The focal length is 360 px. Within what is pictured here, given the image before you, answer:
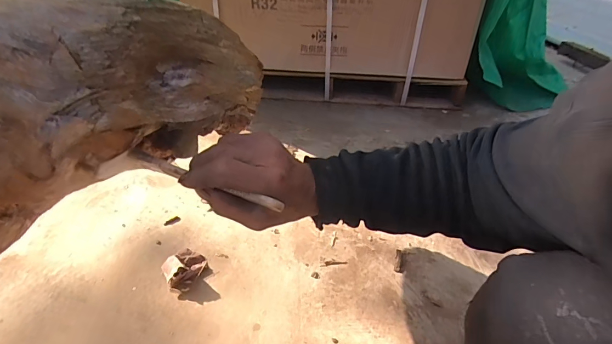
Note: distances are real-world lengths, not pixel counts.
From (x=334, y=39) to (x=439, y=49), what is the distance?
1.324ft

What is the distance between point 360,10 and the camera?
4.326 feet

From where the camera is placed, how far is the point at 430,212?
384mm

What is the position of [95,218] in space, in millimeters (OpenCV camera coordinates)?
(-518, 116, 892)

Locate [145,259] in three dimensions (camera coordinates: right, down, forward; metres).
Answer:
(-0.346, 0.189, 0.777)

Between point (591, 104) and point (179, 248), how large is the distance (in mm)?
768

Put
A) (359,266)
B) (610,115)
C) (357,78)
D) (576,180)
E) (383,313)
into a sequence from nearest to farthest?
(610,115) → (576,180) → (383,313) → (359,266) → (357,78)

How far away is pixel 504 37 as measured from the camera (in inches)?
51.69

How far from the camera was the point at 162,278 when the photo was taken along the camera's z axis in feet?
2.413

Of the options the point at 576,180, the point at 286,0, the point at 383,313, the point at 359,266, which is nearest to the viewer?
the point at 576,180

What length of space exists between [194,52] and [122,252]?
0.611m

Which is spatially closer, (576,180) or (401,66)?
(576,180)

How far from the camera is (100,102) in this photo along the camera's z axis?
0.949ft

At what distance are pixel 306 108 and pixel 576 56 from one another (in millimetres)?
1526

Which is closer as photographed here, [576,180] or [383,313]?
[576,180]

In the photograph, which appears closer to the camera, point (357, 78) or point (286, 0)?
point (286, 0)

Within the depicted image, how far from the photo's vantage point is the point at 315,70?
142.8 centimetres

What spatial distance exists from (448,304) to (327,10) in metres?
1.063

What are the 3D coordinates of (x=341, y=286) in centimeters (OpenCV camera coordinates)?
(7.1, 23.1, 73.1)

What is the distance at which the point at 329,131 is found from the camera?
1.295 metres

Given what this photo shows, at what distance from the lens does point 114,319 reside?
662mm

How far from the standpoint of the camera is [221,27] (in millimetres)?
388

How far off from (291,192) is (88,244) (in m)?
0.709
